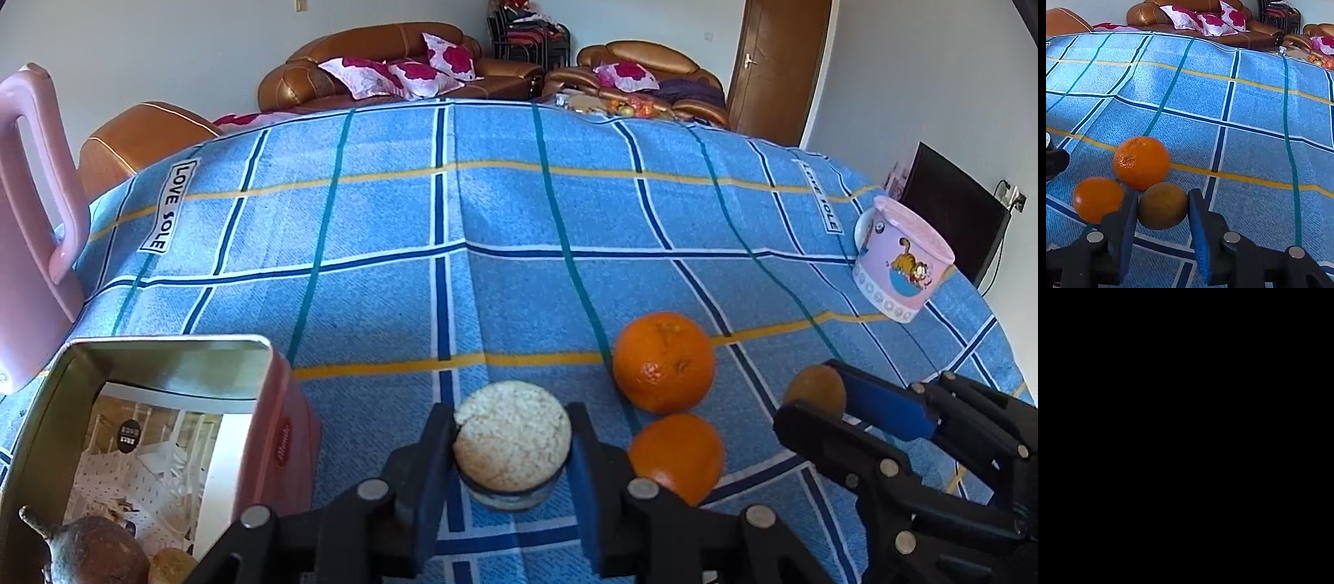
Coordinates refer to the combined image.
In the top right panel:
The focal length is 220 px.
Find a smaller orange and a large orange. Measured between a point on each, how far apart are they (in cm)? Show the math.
Smaller orange: at (1097, 199), depth ≈ 14.3 cm
Large orange: at (1142, 162), depth ≈ 16.3 cm
Offset across the image ≈ 3.8 cm
Depth offset = 16.3 - 14.3 = 2.0 cm
Total distance = √(offset across the image² + depth offset²) = √(3.8² + 2.0²) = 4.3 cm
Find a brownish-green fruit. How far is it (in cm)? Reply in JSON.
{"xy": [1162, 206], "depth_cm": 10.7}
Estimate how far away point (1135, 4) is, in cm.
224.7
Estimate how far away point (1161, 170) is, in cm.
16.8
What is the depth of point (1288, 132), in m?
0.230
